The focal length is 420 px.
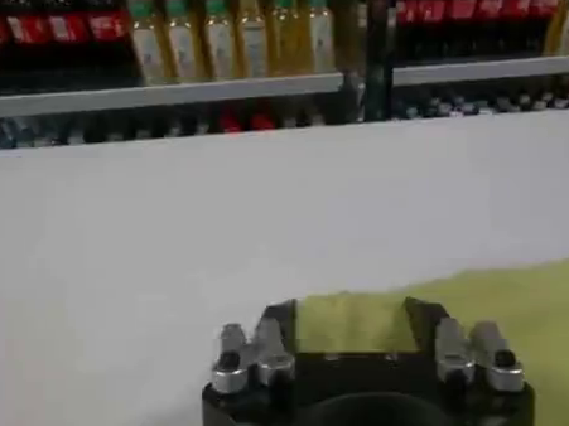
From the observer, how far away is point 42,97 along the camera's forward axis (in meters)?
0.878

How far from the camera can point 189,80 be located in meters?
0.920

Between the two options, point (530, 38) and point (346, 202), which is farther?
point (530, 38)

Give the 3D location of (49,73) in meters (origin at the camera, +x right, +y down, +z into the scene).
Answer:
(-0.476, -0.285, 0.902)

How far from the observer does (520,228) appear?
11.16 inches

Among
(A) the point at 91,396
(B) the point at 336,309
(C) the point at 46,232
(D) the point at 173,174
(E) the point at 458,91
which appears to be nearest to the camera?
(A) the point at 91,396

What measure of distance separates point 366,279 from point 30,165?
0.353 metres

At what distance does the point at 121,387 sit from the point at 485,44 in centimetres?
106.7

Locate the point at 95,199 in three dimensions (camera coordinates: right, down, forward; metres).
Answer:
(-0.154, -0.011, 0.360)

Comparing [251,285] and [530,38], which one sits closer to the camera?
[251,285]

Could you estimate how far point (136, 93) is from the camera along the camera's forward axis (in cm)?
89.7

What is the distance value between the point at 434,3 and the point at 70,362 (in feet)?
3.223

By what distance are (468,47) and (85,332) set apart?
102.5cm

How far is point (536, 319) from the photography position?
214 mm

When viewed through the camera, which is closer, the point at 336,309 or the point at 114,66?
the point at 336,309

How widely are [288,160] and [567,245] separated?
0.245 m

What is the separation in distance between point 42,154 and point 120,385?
1.090 feet

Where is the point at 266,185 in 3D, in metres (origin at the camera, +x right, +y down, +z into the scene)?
(-0.014, -0.023, 0.361)

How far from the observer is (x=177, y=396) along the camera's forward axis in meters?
0.195

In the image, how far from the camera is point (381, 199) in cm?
33.1

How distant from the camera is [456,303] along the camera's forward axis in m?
0.229

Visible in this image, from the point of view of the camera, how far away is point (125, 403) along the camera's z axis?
0.194 m

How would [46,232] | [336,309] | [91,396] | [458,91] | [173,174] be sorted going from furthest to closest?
1. [458,91]
2. [173,174]
3. [46,232]
4. [336,309]
5. [91,396]
